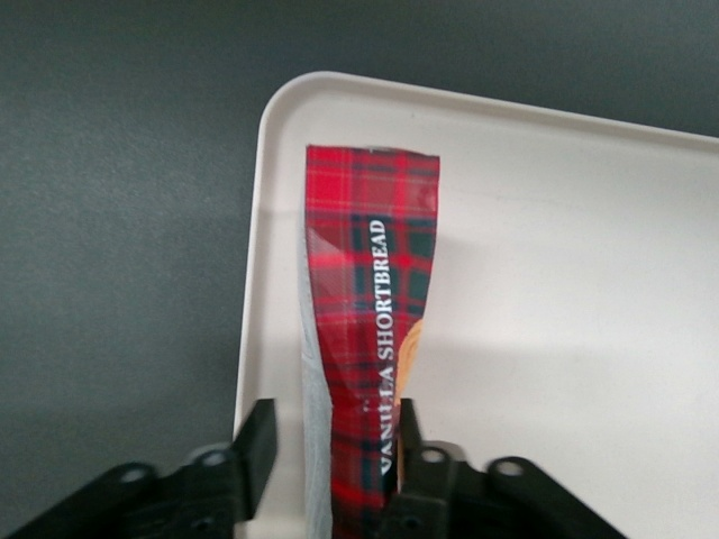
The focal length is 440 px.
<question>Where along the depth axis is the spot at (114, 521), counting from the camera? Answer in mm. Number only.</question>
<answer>96</answer>
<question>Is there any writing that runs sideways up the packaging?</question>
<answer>Yes, white lettering runs up along it.</answer>
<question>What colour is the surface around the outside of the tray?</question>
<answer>It is a dark grey.</answer>
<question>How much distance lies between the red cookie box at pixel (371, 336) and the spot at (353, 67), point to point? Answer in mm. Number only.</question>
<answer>164</answer>
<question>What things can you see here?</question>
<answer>A snack packet, a tray and black gripper fingers</answer>
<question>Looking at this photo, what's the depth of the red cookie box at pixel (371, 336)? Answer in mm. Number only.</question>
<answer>121</answer>
